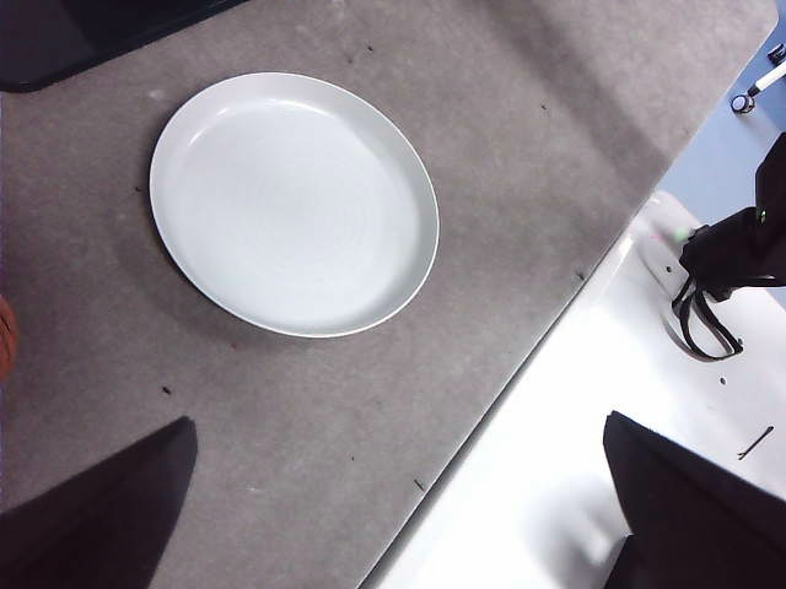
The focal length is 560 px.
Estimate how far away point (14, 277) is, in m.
0.295
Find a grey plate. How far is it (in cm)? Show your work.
Pixel: (295, 203)
Endpoints: (159, 137), (429, 272)
Size in pixels = sqrt((429 - 159)^2 + (272 - 137)^2) = 302 px
Physical size: about 18.8 cm
Distance = focal length * physical size / size in pixels = 560 * 18.8 / 302 = 34.9 cm
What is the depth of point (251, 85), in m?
0.374
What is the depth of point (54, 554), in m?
0.079
